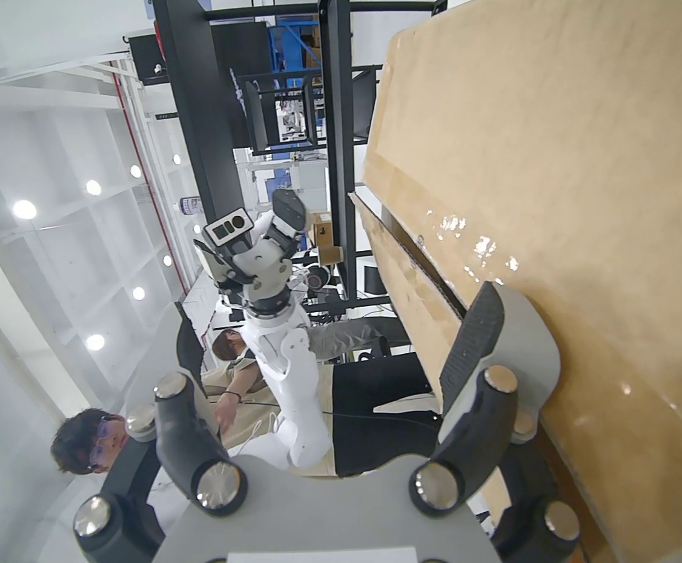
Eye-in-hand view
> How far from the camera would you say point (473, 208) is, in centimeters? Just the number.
11.1
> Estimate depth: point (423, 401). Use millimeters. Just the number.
998
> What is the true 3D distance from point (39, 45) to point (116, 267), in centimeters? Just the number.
314.1
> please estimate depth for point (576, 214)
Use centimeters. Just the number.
7.0
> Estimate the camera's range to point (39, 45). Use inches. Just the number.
102.7
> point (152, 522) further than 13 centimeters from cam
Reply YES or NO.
NO.
